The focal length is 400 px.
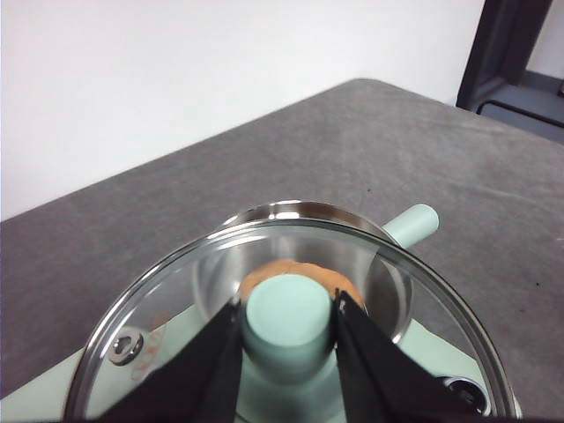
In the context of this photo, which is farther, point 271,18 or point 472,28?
point 472,28

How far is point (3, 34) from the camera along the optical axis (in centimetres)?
42.8

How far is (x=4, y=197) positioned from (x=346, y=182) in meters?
0.463

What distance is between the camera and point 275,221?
0.660ft

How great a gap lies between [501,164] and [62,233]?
0.668 m

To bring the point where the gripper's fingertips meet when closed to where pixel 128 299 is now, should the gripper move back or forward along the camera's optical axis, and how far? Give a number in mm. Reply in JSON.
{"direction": "forward", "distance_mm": 48}

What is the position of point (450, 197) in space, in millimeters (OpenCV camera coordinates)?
(239, -21, 593)

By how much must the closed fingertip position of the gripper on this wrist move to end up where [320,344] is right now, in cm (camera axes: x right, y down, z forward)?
(0.8, 0.7, -1.1)

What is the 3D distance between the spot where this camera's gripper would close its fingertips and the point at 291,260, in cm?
8.5

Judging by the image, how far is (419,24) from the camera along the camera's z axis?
1038 millimetres

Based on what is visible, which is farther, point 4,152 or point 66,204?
point 66,204

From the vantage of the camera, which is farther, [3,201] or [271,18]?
[271,18]

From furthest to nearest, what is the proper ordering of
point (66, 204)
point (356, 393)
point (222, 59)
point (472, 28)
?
1. point (472, 28)
2. point (222, 59)
3. point (66, 204)
4. point (356, 393)

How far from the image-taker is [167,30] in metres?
0.560

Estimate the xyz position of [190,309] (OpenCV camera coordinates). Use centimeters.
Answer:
(-4.6, 4.6, 18.8)

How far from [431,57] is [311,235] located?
3.763 ft

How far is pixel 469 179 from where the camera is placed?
631 mm

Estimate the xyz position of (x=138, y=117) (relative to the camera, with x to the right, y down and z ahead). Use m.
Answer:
(-0.220, -0.139, 0.592)

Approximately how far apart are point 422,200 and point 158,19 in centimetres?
44.6

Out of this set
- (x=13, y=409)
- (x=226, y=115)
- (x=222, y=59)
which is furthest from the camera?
(x=226, y=115)

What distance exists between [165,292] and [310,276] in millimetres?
70

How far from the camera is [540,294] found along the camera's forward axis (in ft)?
1.501

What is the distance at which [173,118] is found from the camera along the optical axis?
0.635m

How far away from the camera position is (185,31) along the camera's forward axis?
1.903ft

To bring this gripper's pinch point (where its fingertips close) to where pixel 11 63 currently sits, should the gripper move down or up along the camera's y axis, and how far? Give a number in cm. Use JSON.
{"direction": "up", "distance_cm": 19.6}

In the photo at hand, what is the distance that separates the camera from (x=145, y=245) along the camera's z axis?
1.620ft

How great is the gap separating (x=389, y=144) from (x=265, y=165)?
22.8cm
